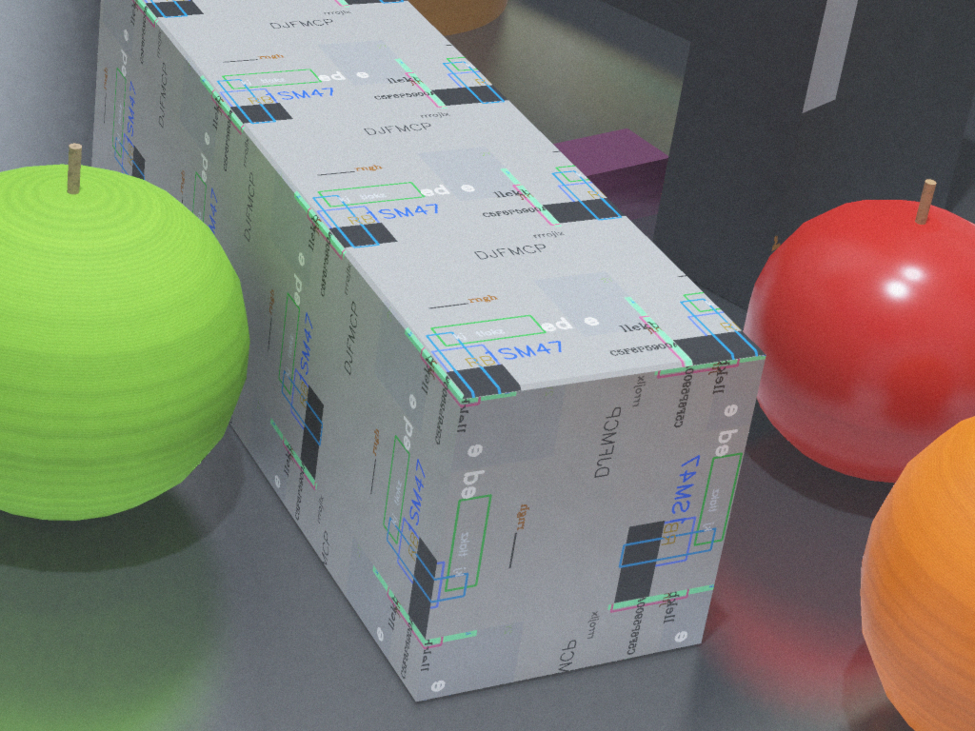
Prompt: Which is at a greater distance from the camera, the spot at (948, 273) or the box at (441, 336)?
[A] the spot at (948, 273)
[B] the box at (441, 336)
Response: A

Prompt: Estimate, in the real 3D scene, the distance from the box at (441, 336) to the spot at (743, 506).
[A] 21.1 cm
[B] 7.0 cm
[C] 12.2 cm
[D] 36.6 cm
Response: C

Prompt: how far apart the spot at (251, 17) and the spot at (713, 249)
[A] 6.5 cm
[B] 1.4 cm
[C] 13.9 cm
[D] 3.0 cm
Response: C

